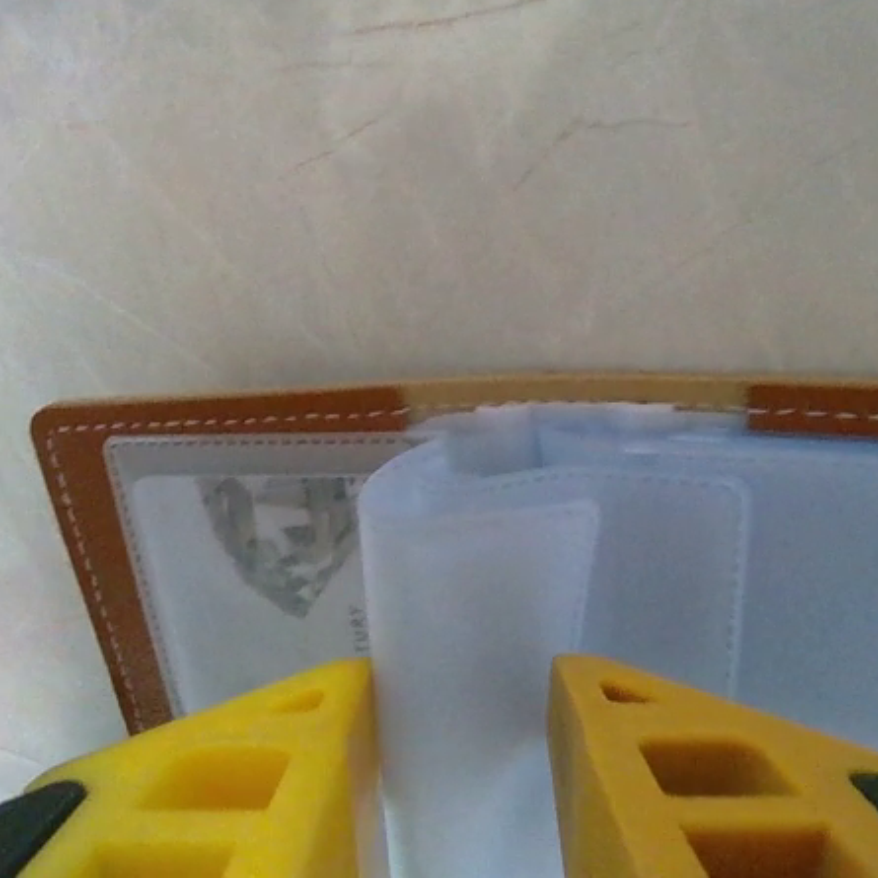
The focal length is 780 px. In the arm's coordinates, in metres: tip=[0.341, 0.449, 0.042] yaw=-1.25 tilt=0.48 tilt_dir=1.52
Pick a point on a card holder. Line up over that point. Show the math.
Card holder: pixel (93, 523)
Where the gripper would land: (465, 693)
Offset right in the image ≈ -0.068 m
Offset up in the image ≈ 0.008 m
Image right, in the arm's axes = (cos(yaw), sin(yaw)) = (cos(-1.25), sin(-1.25)) = (0.315, -0.949)
Image up, in the arm's axes = (-sin(yaw), cos(yaw)) = (0.949, 0.315)
Move = offset right · image right + offset up · image up = -0.068 · (0.315, -0.949) + 0.008 · (0.949, 0.315) = (-0.014, 0.067) m
New position = tip + move = (0.341, 0.449) + (-0.014, 0.067) = (0.327, 0.516) m
Distance to move = √((-0.014)² + 0.067²) = 0.068 m
Already lined up (within 0.02 m)? 0.068 ≥ 0.02, so no
